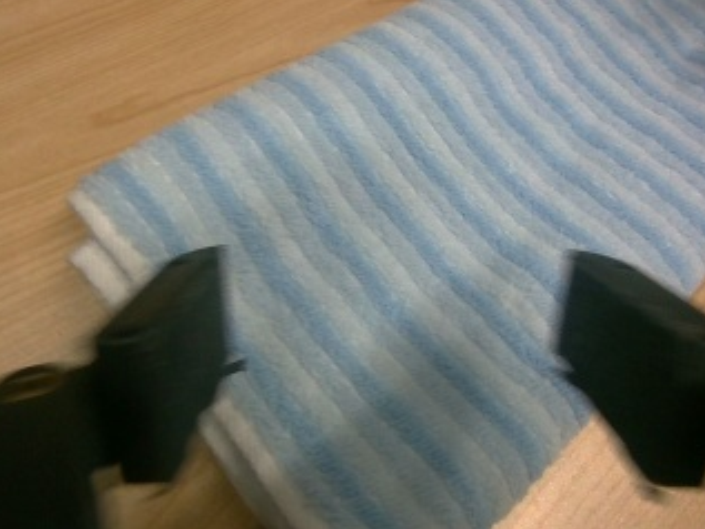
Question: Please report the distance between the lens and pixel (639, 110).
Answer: 17.9 centimetres

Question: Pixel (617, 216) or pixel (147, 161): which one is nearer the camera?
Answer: Pixel (147, 161)

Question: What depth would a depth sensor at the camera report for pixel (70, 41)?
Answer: 16.8 centimetres

